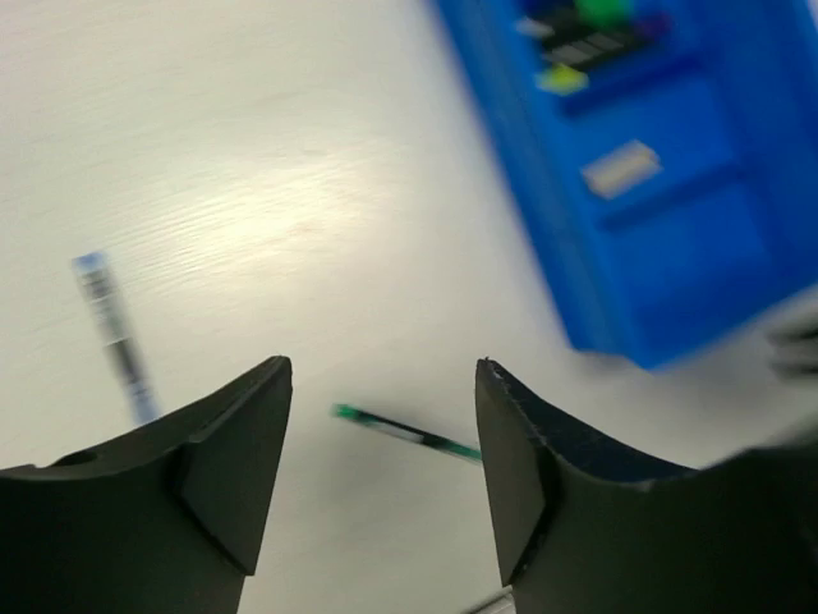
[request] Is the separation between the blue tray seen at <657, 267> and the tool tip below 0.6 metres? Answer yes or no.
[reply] yes
